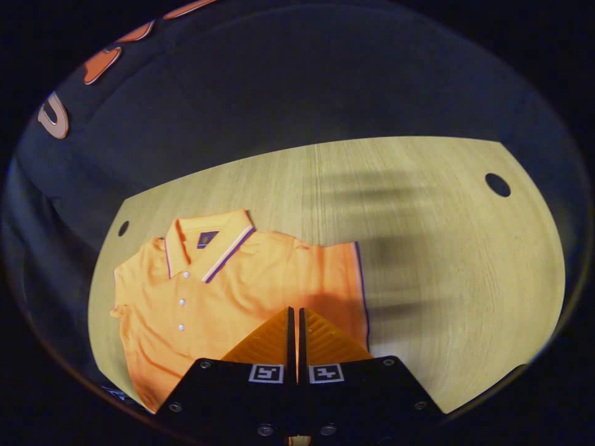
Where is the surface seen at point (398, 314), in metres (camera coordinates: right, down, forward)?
(0.099, 0.100, 0.157)

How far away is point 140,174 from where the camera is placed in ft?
1.33

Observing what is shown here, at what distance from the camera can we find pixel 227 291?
0.22 metres

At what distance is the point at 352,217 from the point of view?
0.24m

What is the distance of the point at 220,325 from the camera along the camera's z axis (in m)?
0.20

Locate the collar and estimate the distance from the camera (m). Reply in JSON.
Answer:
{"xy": [207, 241], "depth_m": 0.280}

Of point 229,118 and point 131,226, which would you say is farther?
point 131,226

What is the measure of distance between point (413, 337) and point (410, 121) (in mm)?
358

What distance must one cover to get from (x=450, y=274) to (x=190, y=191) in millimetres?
474

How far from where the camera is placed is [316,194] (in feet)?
0.91

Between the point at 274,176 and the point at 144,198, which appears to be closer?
the point at 274,176

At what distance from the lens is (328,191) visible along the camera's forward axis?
0.28 meters

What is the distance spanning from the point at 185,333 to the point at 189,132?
1.254 ft

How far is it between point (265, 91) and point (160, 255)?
0.35 meters

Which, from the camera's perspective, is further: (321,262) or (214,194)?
(214,194)

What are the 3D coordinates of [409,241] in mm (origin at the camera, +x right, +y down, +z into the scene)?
(127, 23, 199)

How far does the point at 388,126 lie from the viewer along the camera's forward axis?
0.28 metres

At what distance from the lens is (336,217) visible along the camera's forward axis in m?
0.25
